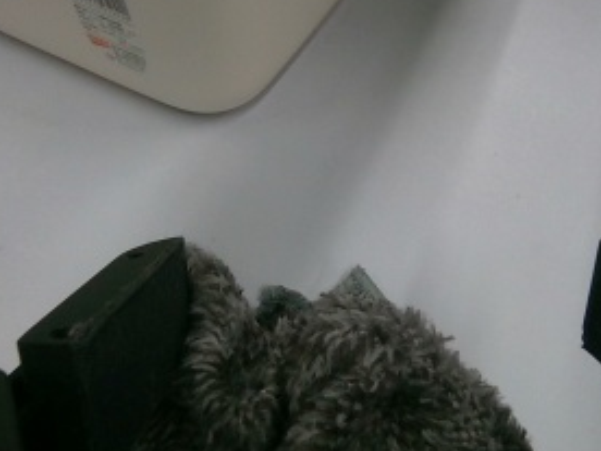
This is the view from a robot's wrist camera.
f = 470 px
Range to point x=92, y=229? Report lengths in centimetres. 19.6 centimeters
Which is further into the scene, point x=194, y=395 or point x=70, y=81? point x=70, y=81
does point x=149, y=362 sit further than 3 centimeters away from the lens yes
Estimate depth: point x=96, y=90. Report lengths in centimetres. 23.1 centimeters
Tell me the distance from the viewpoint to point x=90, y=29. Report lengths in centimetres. 19.6 centimeters
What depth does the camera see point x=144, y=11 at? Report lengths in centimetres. 17.2 centimeters
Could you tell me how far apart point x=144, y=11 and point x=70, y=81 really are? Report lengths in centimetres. 8.2 centimeters
